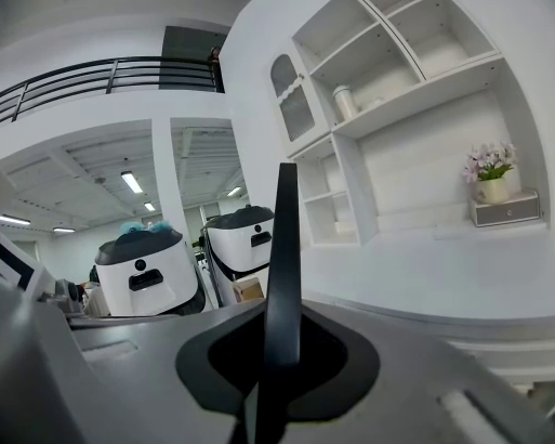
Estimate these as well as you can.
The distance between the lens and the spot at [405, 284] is 296 millimetres.
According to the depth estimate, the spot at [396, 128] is 589 millimetres from the camera.
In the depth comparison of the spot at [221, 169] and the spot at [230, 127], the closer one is the spot at [230, 127].
